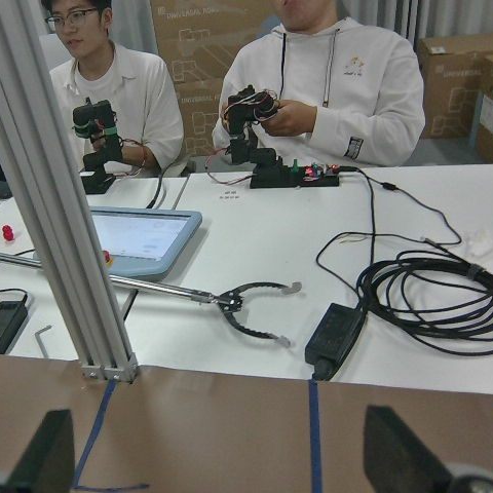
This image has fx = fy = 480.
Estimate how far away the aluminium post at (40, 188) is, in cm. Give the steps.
Actual size ≈ 6.4 cm
Edges: (14, 198), (78, 174)
Size in the image = sqrt((78 - 14)^2 + (198 - 174)^2) = 68 px
Distance from the camera = focal length * actual size / size in the image = 480 * 6.4 / 68 = 45.2 cm
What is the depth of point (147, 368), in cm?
59.7
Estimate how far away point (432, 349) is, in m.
0.653
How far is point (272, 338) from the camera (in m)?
0.705
